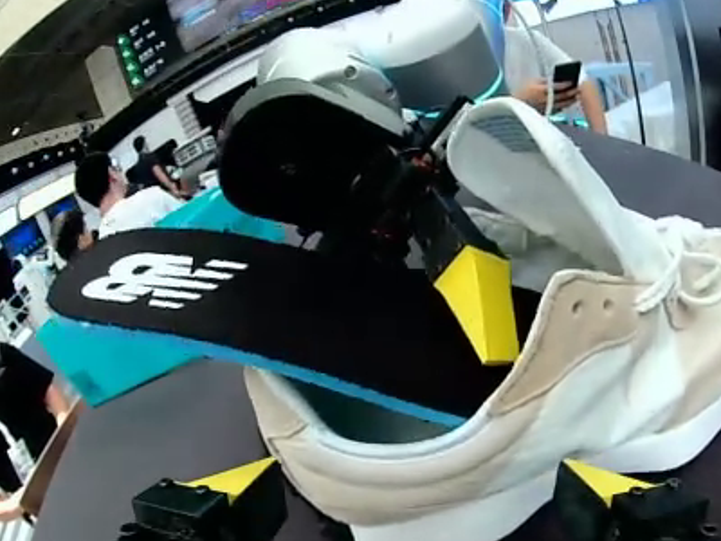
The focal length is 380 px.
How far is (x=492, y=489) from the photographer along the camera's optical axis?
0.111m

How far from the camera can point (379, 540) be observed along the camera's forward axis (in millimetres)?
129

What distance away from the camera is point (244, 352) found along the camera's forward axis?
93mm

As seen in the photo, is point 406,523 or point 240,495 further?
point 406,523

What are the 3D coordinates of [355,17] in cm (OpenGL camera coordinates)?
(-28.8, 476.2, -602.5)

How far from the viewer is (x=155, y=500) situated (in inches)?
2.59

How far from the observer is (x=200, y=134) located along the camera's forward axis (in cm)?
590.4

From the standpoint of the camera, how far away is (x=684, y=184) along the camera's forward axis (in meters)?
0.331

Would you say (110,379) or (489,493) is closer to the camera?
(489,493)

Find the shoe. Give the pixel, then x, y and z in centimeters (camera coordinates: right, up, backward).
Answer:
(570,386), at (6.1, -3.3, -9.6)

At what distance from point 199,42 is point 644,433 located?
7606mm

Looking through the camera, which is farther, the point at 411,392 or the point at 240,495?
the point at 411,392

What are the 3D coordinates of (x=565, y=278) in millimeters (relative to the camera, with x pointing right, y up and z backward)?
(54, -1, -91)

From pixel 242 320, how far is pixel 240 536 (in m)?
0.057

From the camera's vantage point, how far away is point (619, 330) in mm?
99

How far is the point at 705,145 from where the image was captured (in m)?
1.159

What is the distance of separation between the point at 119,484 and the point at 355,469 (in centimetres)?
31.8

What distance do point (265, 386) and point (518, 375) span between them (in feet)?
0.264
